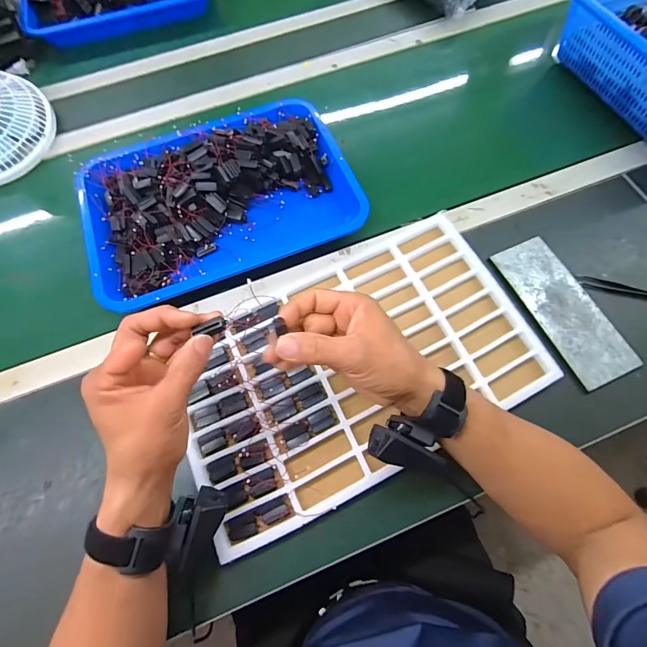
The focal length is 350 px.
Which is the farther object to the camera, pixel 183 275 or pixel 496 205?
pixel 496 205

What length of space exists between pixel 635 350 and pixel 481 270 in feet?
0.66

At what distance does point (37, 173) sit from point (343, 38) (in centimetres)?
62.3

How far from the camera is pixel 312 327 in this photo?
0.978 feet

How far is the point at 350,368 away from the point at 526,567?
1.07 meters

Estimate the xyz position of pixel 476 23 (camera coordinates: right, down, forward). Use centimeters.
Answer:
(26.9, -52.7, 61.4)

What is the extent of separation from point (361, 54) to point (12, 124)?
58.7 cm

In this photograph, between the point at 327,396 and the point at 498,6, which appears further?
the point at 498,6

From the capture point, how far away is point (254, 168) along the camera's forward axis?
0.48 m

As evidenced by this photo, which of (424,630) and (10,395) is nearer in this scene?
(424,630)

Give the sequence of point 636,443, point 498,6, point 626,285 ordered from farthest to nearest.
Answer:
point 636,443 > point 498,6 > point 626,285

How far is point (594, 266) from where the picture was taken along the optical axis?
0.46 meters

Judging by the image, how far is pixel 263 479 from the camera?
369mm

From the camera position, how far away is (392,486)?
364 millimetres

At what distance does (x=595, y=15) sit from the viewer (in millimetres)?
507

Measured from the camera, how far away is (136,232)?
0.47 metres

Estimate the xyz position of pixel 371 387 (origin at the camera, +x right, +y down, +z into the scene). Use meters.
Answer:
(0.038, 0.051, 0.280)

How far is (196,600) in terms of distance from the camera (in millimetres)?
332

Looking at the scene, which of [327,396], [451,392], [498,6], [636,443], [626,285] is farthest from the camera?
[636,443]

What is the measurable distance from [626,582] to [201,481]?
1.181 ft

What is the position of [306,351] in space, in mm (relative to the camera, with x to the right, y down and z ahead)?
(-13, 22, 269)

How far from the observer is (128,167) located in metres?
0.50

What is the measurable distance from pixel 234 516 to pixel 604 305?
0.51 meters
